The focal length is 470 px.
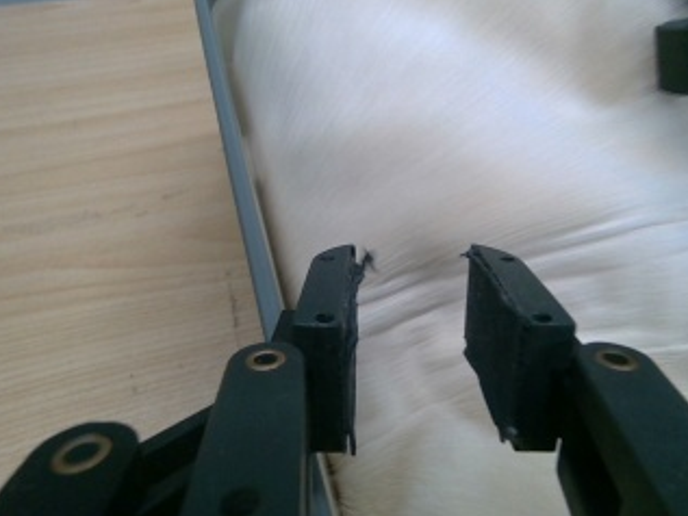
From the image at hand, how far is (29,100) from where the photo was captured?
27.9 centimetres

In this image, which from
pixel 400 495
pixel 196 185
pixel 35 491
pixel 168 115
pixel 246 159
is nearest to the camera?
pixel 35 491

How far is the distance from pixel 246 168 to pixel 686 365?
0.605 ft

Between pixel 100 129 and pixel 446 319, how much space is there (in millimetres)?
217

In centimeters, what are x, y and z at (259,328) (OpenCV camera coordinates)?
(-3.6, 3.0, 20.2)

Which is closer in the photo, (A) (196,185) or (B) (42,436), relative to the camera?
(B) (42,436)

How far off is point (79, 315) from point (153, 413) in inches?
2.26

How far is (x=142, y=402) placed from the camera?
183 millimetres

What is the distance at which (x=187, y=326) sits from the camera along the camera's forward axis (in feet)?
0.66

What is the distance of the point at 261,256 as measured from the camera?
0.320 ft

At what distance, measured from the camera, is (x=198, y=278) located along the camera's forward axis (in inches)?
8.46

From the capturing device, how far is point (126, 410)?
0.18m

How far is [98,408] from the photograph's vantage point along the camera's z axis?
0.18 m

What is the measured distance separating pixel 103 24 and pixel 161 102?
0.322 feet

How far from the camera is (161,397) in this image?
0.606 feet

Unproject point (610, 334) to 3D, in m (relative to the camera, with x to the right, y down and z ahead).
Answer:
(0.108, 0.031, 0.185)

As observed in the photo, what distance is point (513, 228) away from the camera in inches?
7.27

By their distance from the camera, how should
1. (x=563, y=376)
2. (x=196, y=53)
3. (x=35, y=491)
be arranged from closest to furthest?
(x=35, y=491), (x=563, y=376), (x=196, y=53)

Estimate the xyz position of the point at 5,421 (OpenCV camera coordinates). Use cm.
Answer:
(-12.6, 6.1, 17.9)

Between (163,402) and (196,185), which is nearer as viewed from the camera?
(163,402)

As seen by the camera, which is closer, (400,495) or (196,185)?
(400,495)

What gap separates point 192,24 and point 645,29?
0.922 ft

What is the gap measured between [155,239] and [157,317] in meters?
0.04
